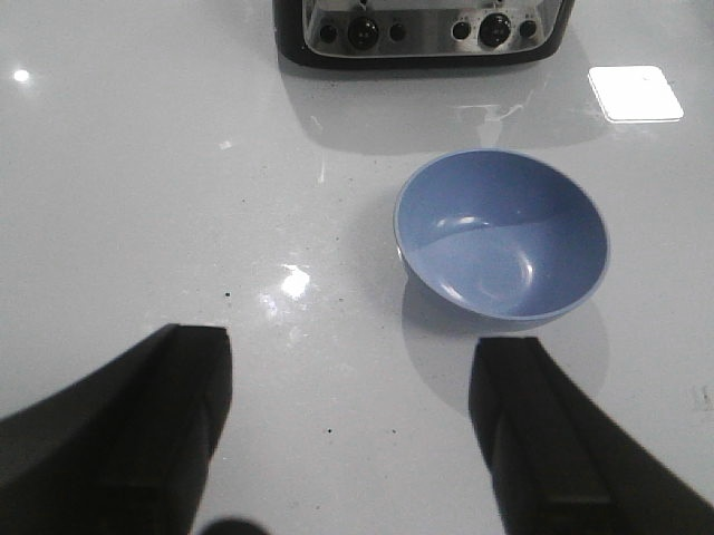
Of the two, the spot at pixel (291, 289) and the spot at pixel (23, 133), the one nearest the camera is the spot at pixel (291, 289).
Relative to the camera, the spot at pixel (471, 309) sits at a depth of 31.3 cm.
Seen from the camera, the spot at pixel (330, 508) lies at a depth of 30.0 cm.
The range from the camera to the spot at pixel (482, 258) is 39.4 cm.
